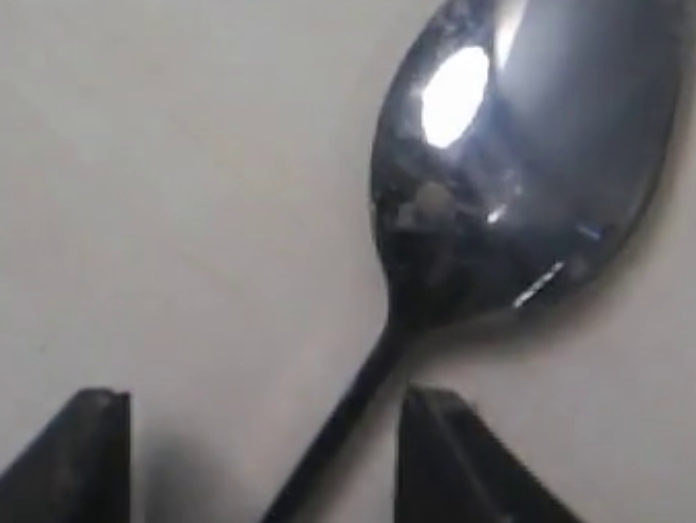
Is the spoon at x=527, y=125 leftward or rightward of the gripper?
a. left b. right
b. right
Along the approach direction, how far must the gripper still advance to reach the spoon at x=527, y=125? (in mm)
18 mm
